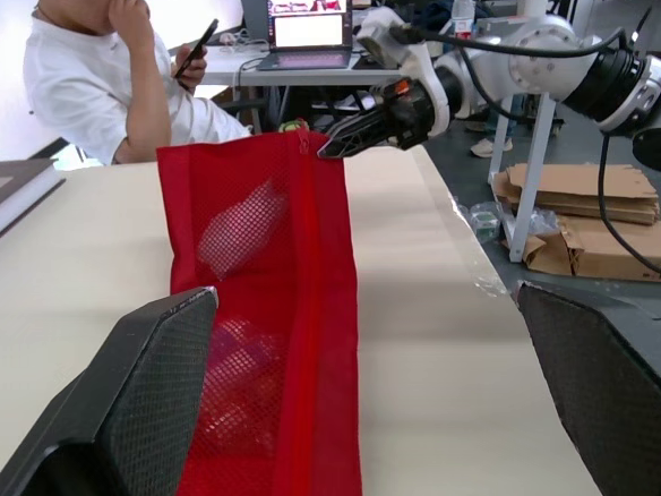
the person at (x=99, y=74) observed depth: 92 centimetres.
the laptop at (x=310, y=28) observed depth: 146 centimetres.
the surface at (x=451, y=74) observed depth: 39 centimetres.
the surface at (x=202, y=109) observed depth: 108 centimetres.
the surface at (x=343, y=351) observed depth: 34 centimetres.
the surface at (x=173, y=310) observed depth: 8 centimetres.
